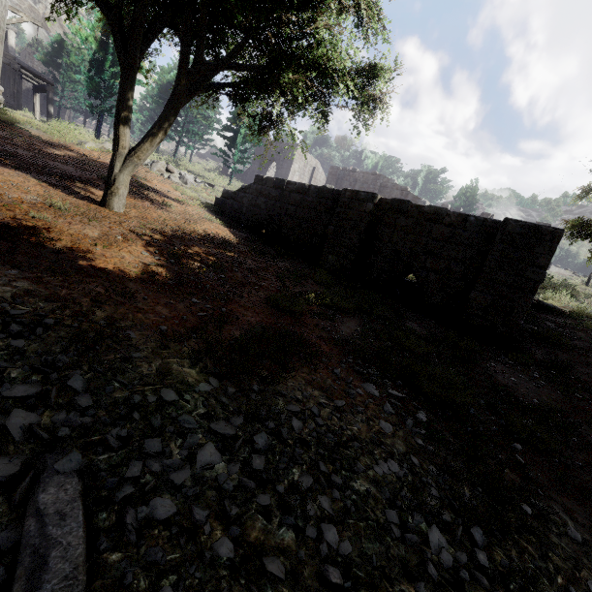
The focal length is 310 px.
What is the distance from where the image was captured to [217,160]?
69.4 metres

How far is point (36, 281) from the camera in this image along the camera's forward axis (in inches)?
153

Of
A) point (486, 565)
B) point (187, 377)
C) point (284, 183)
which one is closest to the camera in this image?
point (486, 565)

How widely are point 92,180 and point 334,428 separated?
34.8 ft

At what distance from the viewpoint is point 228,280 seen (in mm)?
6772

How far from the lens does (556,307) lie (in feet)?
39.6

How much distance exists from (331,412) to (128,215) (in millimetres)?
7028

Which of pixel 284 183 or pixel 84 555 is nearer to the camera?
pixel 84 555

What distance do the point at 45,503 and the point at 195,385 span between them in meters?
1.63

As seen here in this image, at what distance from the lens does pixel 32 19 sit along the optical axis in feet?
47.1

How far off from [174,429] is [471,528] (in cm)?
272

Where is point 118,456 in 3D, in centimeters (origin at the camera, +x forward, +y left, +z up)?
(236, 135, -122)

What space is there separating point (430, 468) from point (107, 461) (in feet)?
10.1

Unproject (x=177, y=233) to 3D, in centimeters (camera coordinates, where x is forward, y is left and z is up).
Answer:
(818, 314, 167)

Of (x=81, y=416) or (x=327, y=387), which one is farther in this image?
(x=327, y=387)

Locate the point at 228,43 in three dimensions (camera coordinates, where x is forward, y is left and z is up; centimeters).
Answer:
(909, 202, 751)

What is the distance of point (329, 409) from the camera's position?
3.76 m

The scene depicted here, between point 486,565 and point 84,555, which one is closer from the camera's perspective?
point 84,555

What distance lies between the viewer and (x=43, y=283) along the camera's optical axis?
3.88 metres

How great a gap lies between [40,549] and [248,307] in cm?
441

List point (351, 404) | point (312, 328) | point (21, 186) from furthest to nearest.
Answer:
point (21, 186), point (312, 328), point (351, 404)

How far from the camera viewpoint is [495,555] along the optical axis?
2.63 m

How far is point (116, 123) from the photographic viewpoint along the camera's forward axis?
739 cm
